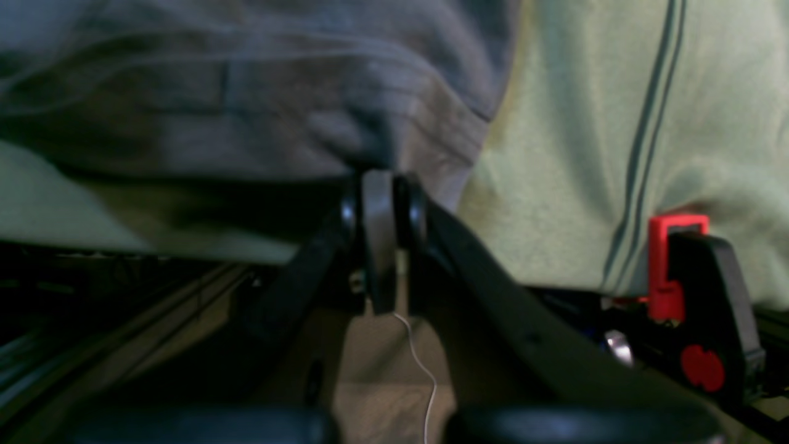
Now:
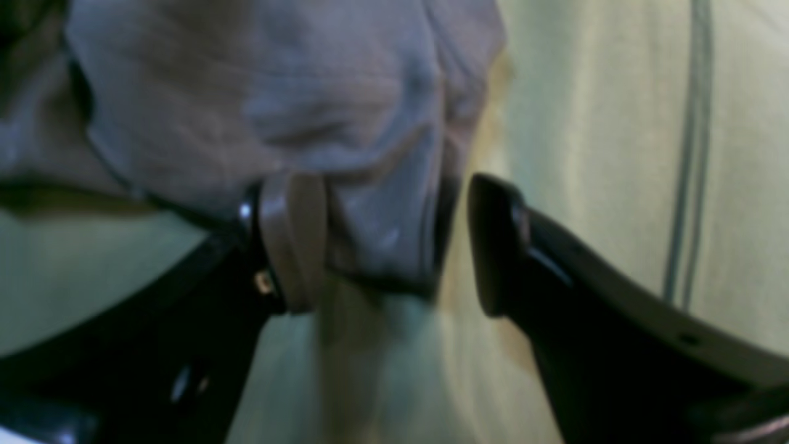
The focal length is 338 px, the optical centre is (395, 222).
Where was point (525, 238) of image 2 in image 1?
on the gripper
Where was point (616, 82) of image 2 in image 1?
out of view
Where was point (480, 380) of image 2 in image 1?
[503, 133]
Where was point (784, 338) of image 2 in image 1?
[744, 136]
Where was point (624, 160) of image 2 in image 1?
out of view
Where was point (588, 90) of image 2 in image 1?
out of view
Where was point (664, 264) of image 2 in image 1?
[656, 58]
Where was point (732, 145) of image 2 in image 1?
out of view
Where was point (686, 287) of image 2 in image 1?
[672, 80]
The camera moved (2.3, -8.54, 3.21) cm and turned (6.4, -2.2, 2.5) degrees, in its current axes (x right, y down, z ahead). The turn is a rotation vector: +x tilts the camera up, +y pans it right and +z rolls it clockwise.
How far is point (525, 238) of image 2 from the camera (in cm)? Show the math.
Same point in image 1: it moves with the camera, so can't triangulate
Depth ≈ 7.8 cm
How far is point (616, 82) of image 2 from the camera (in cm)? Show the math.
Same point in image 1: out of view, so can't triangulate
Depth ≈ 13.8 cm
